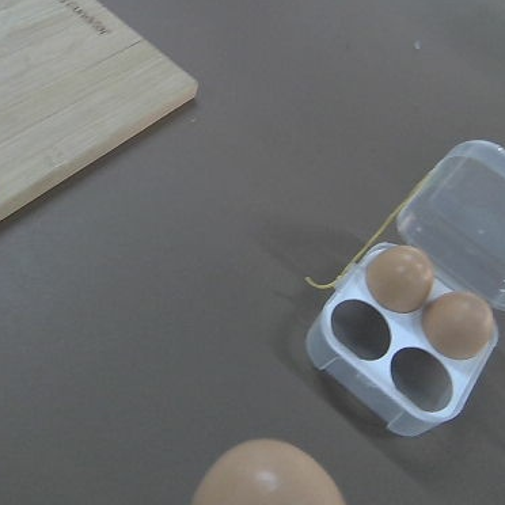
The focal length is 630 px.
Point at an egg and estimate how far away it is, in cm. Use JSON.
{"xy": [264, 482], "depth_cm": 15.5}
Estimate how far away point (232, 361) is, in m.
0.396
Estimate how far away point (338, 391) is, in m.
0.402
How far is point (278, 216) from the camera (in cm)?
47.9
